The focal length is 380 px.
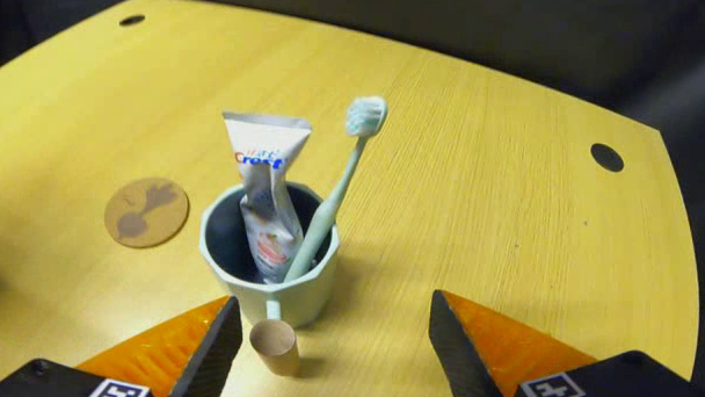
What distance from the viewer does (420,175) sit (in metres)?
0.357

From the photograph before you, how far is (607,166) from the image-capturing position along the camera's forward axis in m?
0.380

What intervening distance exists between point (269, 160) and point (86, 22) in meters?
0.758

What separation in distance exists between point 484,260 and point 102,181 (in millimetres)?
373

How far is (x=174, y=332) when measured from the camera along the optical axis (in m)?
0.115

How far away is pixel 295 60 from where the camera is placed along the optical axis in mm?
478

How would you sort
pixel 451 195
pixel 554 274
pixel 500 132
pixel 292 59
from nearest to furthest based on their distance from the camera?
pixel 554 274 < pixel 451 195 < pixel 500 132 < pixel 292 59

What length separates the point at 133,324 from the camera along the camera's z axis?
0.238 meters

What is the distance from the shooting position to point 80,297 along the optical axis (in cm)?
24.0

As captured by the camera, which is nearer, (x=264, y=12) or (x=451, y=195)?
(x=451, y=195)

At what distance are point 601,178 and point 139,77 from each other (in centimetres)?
61.9

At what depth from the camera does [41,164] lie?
0.316 metres

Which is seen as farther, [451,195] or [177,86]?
[177,86]

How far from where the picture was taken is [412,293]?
0.913ft

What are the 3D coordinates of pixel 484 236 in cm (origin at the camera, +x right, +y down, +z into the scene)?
(11.6, 4.1, 31.5)

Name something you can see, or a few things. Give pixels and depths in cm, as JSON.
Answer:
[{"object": "cup", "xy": [303, 303], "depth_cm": 21.1}]

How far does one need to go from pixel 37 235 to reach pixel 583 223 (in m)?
0.542

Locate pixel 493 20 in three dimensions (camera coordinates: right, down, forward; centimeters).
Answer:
(22.7, -30.6, 48.8)
